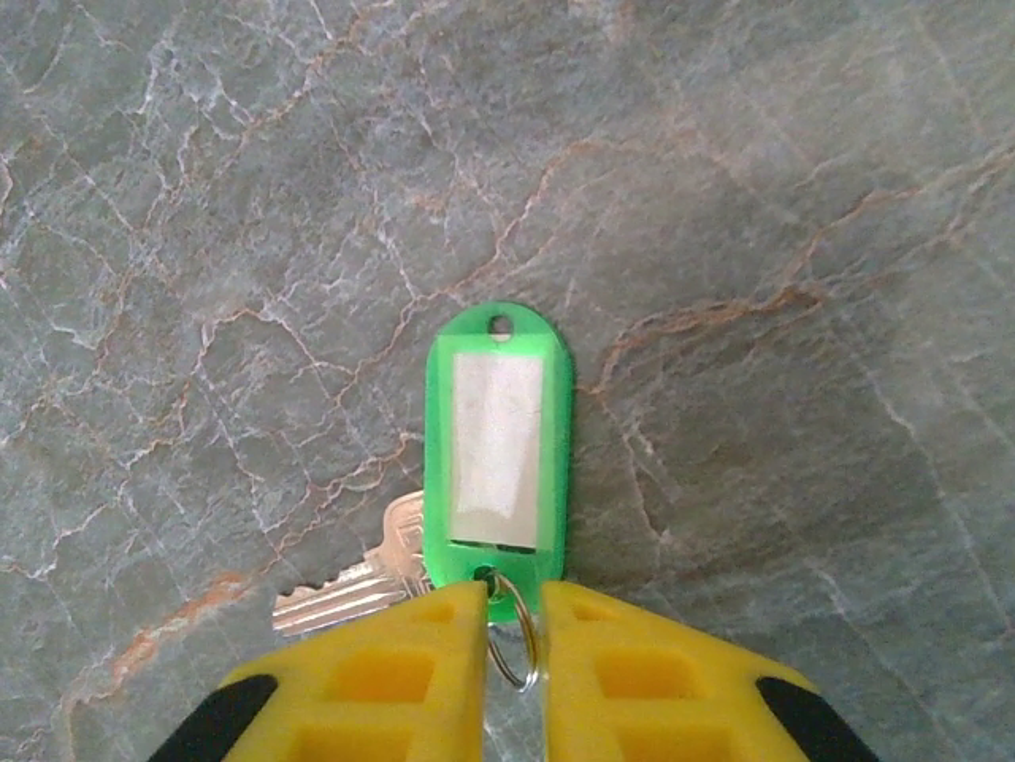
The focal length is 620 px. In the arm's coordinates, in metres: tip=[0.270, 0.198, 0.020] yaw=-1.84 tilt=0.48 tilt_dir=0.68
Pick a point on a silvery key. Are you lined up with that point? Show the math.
Silvery key: pixel (343, 592)
Spot straight below the gripper: (517, 607)
Gap right in the image ≈ -0.034 m
Gap up in the image ≈ -0.007 m (as if seen from straight overhead; perspective puts the point's pixel above the landing spot)
Image right, in the arm's axes = (cos(yaw), sin(yaw)) = (cos(-1.84), sin(-1.84)) = (-0.266, -0.964)
Image up, in the arm's axes = (-sin(yaw), cos(yaw)) = (0.964, -0.266)
Move = gap right × image right + gap up × image up = -0.034 × (-0.266, -0.964) + (-0.007) × (0.964, -0.266) = (0.002, 0.035) m
New position = tip + move = (0.270, 0.198) + (0.002, 0.035) = (0.272, 0.233) m
Distance to move = √(0.002² + 0.035²) = 0.035 m
Lined up (within 0.02 m)? 0.035 ≥ 0.02, so no
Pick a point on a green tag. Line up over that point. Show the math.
Green tag: pixel (498, 443)
Spot straight below the gripper: (517, 607)
Gap right in the image ≈ -0.003 m
Gap up in the image ≈ 0.025 m
Image right, in the arm's axes = (cos(yaw), sin(yaw)) = (cos(-1.84), sin(-1.84)) = (-0.266, -0.964)
Image up, in the arm's axes = (-sin(yaw), cos(yaw)) = (0.964, -0.266)
Move = gap right × image right + gap up × image up = -0.003 × (-0.266, -0.964) + 0.025 × (0.964, -0.266) = (0.025, -0.004) m
New position = tip + move = (0.270, 0.198) + (0.025, -0.004) = (0.295, 0.194) m
Distance to move = √(0.025² + (-0.004)²) = 0.025 m
Lined up to begin with (within 0.02 m)? 0.025 ≥ 0.02, so no
